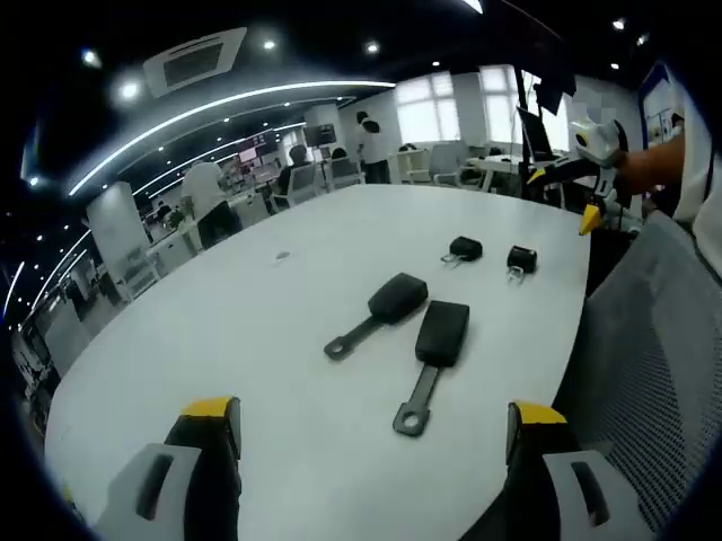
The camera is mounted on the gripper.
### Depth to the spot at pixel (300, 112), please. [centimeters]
478.4

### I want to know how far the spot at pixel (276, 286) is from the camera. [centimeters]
42.8

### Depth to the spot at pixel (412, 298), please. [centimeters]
31.1

